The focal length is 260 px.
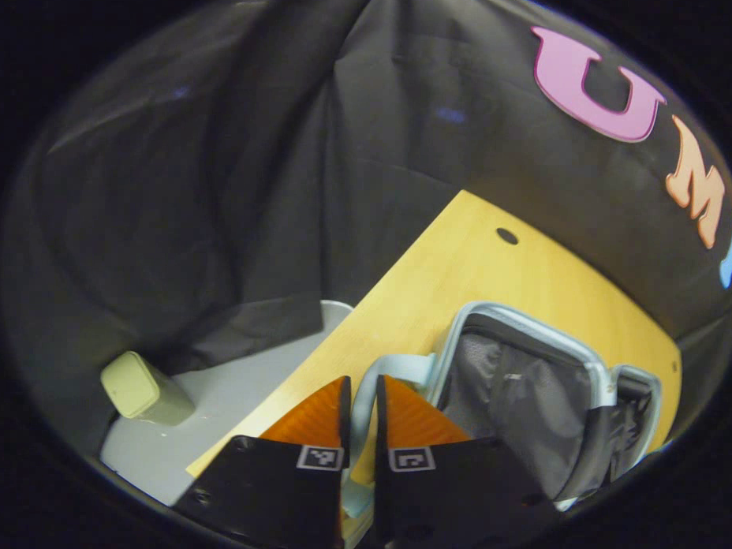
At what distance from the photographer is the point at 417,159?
1.755ft

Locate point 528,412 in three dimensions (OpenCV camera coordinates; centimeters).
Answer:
(15.0, 14.6, 16.4)

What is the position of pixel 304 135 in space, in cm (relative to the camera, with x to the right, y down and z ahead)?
(-13.6, -34.9, 46.7)

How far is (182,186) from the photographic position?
13.02 inches

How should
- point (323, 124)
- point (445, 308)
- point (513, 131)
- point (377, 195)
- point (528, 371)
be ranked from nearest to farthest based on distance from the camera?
point (528, 371)
point (445, 308)
point (513, 131)
point (323, 124)
point (377, 195)

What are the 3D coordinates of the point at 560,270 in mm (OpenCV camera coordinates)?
(398, -11, 405)

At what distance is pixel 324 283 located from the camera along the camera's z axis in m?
0.850

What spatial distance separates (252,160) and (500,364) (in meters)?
0.546

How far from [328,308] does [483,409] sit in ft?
2.557

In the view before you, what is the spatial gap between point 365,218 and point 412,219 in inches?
5.26

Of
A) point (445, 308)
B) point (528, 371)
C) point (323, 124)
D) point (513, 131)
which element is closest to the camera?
point (528, 371)

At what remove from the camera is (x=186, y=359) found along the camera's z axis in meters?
0.590

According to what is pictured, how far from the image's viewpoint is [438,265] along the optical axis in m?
0.337

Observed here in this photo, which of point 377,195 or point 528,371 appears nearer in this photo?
point 528,371

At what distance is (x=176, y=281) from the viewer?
0.428 m

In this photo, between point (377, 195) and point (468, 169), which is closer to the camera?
point (468, 169)

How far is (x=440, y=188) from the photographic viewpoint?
1.833 feet

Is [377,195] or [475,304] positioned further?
[377,195]

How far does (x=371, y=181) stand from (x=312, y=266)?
0.322 metres

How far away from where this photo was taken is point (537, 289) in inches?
13.62

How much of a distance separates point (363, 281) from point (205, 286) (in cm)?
51.6

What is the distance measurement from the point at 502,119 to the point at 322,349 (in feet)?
1.837

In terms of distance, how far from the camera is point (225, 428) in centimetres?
53.6
